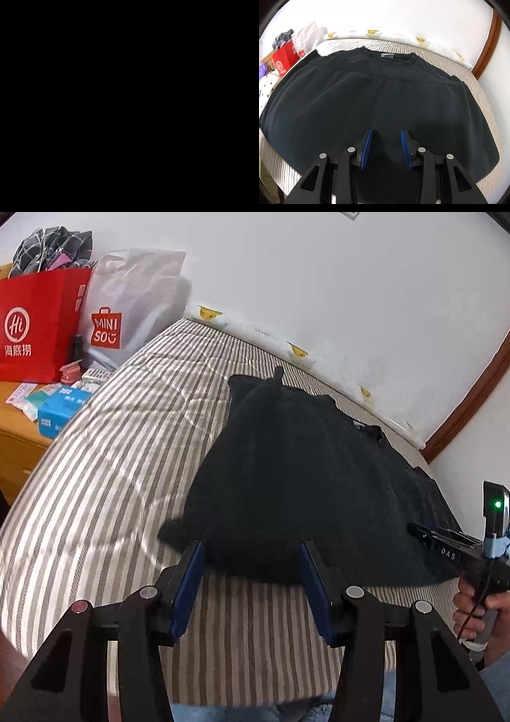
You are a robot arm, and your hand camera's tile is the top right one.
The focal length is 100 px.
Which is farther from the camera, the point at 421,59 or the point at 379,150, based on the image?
the point at 421,59

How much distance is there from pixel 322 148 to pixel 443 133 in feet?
0.568

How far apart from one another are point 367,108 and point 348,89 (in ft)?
0.157

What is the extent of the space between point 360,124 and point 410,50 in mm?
375

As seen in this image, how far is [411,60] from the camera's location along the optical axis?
0.253 metres

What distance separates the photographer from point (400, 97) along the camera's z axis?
0.160 meters

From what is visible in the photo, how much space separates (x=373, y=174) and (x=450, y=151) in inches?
4.46

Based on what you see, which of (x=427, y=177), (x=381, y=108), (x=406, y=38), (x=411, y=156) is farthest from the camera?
(x=406, y=38)

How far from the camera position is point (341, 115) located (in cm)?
12.6

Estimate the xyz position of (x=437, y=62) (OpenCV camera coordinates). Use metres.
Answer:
(0.205, -0.175, 0.322)

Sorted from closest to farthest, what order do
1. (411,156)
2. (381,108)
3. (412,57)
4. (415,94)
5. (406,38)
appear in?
(411,156) → (381,108) → (415,94) → (412,57) → (406,38)

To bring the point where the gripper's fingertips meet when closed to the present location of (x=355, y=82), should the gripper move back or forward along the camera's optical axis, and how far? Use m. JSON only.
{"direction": "forward", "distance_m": 0.032}

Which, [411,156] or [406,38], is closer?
[411,156]

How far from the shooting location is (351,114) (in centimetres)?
13.0

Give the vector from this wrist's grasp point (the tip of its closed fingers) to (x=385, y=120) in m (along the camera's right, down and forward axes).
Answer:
(-0.002, -0.017, 0.004)

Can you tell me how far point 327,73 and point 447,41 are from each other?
0.561 meters

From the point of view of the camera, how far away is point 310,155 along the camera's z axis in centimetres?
8.6

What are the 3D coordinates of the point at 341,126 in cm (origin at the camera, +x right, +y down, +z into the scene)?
(-6.0, 2.6, 11.8)

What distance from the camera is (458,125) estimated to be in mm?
135

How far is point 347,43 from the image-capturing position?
35.4 centimetres

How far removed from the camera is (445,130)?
0.129 meters

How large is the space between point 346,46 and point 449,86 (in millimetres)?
413

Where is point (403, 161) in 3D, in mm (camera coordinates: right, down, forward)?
(20, 66, 102)

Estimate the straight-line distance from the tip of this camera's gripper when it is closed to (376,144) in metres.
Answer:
0.024

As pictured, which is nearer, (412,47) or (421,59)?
(421,59)

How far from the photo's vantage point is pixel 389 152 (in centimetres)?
10.8

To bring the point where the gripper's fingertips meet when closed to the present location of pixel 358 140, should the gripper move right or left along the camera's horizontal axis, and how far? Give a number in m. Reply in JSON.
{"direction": "left", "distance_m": 0.029}
